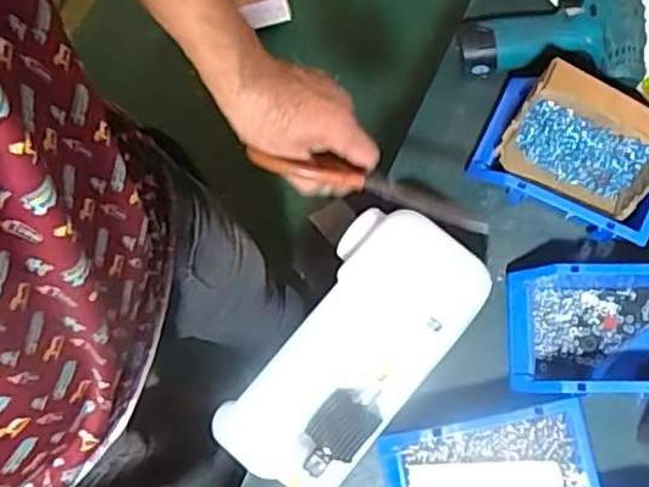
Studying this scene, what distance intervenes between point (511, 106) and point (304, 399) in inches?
13.48

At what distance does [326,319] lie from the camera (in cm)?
58.5

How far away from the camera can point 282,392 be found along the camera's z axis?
57.4 cm

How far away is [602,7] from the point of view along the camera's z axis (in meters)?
0.67

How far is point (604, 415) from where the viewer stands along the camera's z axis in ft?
2.05

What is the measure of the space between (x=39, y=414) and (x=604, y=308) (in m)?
0.49

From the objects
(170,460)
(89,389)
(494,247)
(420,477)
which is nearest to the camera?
(89,389)

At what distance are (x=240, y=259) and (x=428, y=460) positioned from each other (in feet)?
1.25

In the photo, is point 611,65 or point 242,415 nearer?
point 242,415

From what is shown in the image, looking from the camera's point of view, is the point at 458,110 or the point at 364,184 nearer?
the point at 364,184

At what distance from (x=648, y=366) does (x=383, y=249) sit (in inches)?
11.19

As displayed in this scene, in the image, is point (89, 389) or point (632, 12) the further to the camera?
point (632, 12)

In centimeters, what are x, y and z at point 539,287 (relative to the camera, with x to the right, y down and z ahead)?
(21.5, 4.4, 65.6)

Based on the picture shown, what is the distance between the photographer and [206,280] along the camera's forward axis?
773 mm

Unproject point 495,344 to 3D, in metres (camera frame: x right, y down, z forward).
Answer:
(0.173, 0.102, 0.673)

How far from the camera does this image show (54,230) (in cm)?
31.5

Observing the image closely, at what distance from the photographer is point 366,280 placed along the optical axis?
0.59m

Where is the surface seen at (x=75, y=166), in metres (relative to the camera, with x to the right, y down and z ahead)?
(-0.119, -0.038, 0.352)

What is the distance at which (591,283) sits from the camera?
0.65 metres

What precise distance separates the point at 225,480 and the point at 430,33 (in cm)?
103.6

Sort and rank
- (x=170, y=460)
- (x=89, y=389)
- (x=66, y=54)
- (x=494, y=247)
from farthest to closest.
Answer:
(x=170, y=460) > (x=494, y=247) > (x=89, y=389) > (x=66, y=54)

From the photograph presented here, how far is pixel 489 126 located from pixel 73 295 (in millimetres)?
447

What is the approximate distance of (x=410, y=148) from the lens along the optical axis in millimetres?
714
